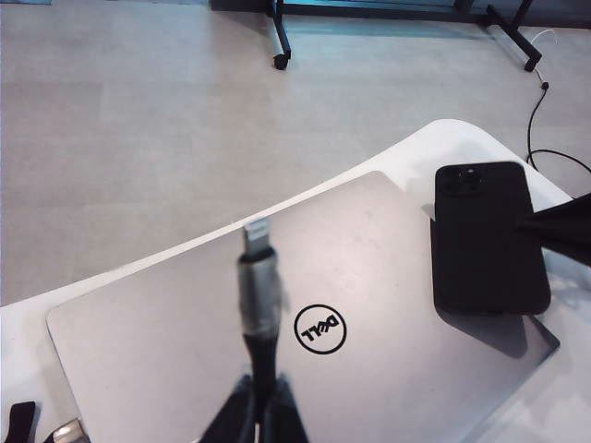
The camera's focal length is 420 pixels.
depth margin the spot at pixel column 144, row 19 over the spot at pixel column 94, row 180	25.2 inches.
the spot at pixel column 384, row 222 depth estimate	15.4 inches.
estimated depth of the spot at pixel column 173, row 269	13.0 inches.
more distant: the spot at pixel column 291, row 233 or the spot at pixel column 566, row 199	The spot at pixel column 566, row 199.
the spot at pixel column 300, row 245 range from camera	14.3 inches.
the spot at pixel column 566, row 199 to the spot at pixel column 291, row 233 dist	13.0 inches.
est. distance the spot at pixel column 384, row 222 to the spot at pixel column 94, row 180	45.1 inches.
